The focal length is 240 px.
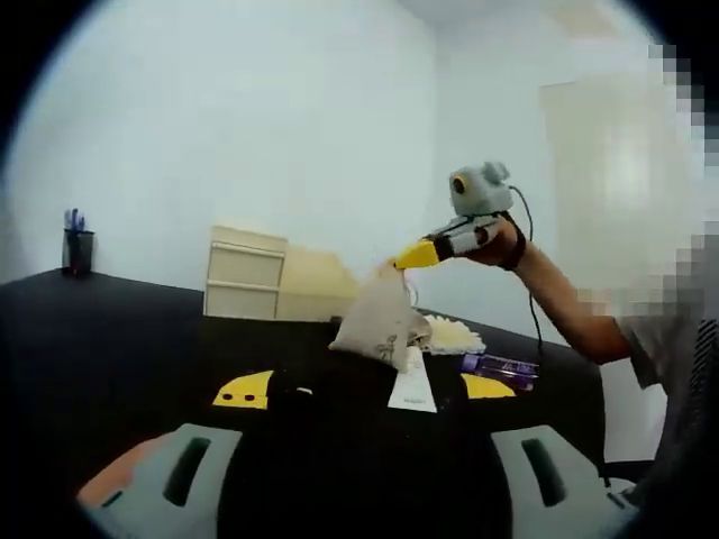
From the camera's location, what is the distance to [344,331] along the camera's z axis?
0.265 meters

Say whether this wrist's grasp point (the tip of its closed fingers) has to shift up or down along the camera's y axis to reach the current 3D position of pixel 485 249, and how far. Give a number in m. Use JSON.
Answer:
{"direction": "up", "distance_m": 0.077}

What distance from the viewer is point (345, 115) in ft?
2.165

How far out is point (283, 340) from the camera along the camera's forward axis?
313 millimetres

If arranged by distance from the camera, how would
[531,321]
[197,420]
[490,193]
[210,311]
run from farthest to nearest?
[531,321] > [210,311] > [490,193] > [197,420]

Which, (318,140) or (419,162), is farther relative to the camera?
(419,162)

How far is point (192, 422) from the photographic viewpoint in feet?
0.335

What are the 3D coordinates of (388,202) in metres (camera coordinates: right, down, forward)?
(0.084, -0.235, 0.801)

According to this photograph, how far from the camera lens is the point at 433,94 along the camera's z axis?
2.964 ft

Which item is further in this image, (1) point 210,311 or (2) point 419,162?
(2) point 419,162

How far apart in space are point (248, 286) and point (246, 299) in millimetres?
22

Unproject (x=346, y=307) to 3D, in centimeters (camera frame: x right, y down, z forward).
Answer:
(-3.6, 7.6, 48.9)

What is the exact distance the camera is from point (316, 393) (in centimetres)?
19.3

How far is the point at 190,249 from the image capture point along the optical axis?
1.486 ft

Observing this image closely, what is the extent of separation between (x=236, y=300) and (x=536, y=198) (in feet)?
2.744

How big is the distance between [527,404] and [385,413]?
0.545 feet

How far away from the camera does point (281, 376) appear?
210 mm

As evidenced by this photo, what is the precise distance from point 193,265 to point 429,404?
55.8 centimetres

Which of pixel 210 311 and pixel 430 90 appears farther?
pixel 430 90

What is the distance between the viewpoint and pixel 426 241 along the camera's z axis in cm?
26.0

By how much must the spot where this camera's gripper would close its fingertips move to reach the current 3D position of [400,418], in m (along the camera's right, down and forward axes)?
(0.033, 0.074, 0.047)

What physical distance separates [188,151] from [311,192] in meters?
0.368

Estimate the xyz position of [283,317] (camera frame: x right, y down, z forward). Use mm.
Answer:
(-146, 85, 409)

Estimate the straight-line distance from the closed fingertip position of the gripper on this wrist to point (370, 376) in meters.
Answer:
0.145

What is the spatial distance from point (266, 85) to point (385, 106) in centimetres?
46.1

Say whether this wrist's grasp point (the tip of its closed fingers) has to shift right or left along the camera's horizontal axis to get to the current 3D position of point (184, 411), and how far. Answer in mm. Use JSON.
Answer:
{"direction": "left", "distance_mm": 123}

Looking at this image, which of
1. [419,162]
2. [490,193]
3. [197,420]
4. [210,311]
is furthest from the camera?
[419,162]
